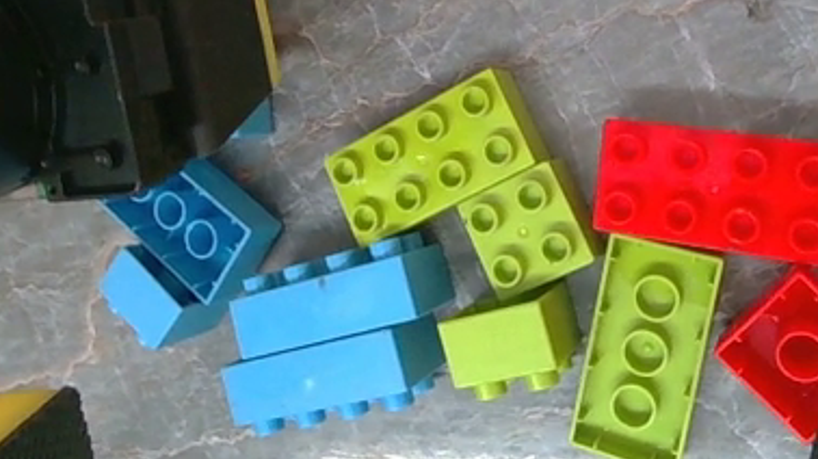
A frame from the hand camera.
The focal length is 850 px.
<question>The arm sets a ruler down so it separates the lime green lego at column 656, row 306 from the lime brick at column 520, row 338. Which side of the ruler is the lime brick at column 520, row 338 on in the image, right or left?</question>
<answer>Left</answer>
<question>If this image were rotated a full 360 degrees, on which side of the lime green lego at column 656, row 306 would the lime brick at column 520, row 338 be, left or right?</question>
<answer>Left</answer>
